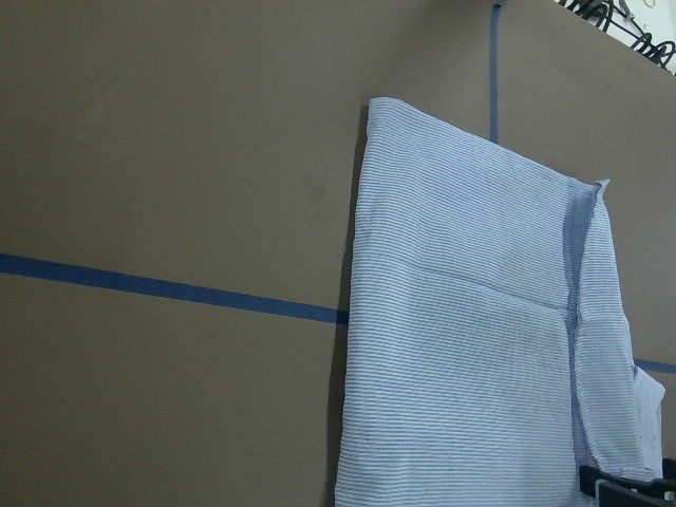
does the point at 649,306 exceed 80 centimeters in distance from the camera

no

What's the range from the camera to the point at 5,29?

27.9 centimeters

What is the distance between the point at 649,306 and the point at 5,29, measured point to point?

60.7 centimeters

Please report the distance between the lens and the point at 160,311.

28.8 centimeters

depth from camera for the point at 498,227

43.5 centimeters

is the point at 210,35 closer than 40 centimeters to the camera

yes

